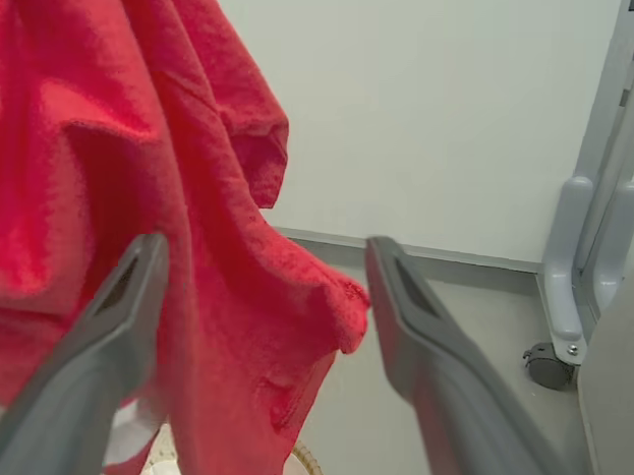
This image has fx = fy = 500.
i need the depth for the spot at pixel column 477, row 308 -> 0.873 meters
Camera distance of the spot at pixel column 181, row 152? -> 0.131 meters
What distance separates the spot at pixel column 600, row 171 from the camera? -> 0.762 meters
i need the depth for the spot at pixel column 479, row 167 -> 0.794 meters
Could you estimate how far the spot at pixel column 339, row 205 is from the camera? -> 0.881 meters
